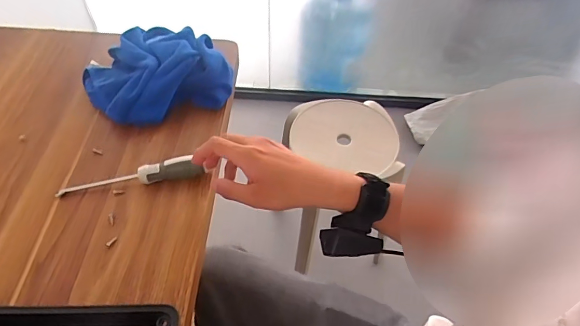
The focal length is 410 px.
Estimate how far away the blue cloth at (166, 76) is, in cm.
59.6
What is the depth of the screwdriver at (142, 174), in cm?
49.8
